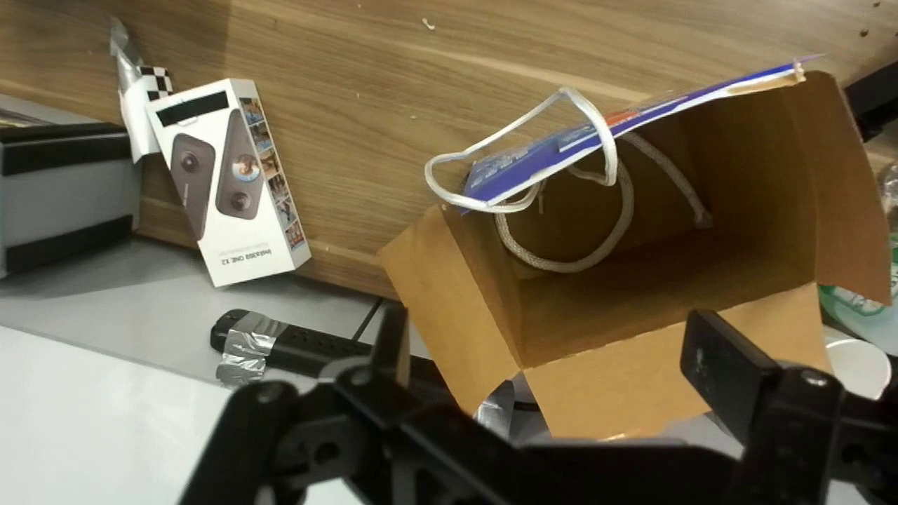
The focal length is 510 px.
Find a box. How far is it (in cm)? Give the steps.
Pixel: (207, 120)
Opposite edges: (197, 88), (260, 276)
Span in pixels = sqrt((260 - 197)^2 + (276 - 88)^2) = 198 px
Real span: about 22.4 cm
Distance from the camera = focal length * real span / span in pixels = 510 * 22.4 / 198 = 57.7 cm
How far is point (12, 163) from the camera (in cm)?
47.7
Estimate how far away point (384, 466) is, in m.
0.101
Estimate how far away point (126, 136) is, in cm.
61.2
